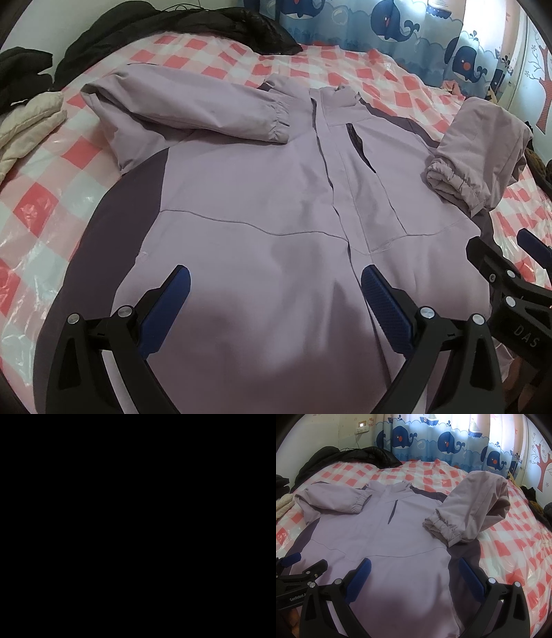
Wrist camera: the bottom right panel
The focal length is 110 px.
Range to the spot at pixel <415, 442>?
About 67.2cm
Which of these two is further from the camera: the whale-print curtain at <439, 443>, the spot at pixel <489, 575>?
The whale-print curtain at <439, 443>
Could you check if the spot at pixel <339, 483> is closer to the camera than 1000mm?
Yes
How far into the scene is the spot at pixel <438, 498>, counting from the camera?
About 38.2cm
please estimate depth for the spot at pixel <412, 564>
About 17.9cm
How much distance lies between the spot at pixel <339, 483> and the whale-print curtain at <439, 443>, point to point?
About 83.0cm
